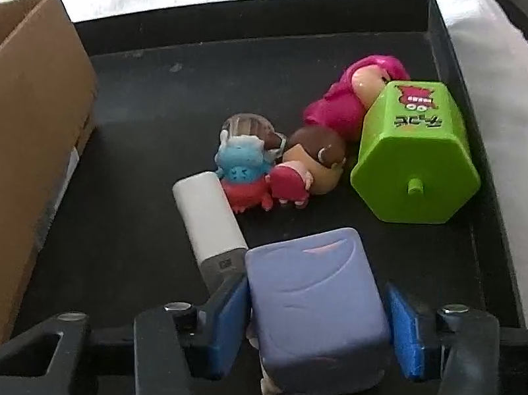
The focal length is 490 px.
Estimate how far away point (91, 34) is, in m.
0.338
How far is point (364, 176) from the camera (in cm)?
20.0
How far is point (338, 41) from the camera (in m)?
0.329
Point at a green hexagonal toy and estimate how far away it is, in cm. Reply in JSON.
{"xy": [414, 162], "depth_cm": 19.2}
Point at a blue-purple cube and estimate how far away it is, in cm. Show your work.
Location: (315, 313)
Edge pixels: (253, 331), (383, 303)
Apparent size = √((383 − 253)² + (331 − 303)²) = 133 px
True size ≈ 3.3 cm
Distance from the camera = focal length × true size / apparent size = 490 × 3.3 / 133 = 12.2 cm
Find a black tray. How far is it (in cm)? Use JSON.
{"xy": [252, 24], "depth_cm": 33.5}
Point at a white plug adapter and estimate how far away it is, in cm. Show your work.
Location: (210, 217)
Edge pixels: (188, 239), (237, 222)
Apparent size = √((237 − 188)² + (239 − 222)²) = 52 px
True size ≈ 1.9 cm
Distance from the camera = focal length × true size / apparent size = 490 × 1.9 / 52 = 17.9 cm
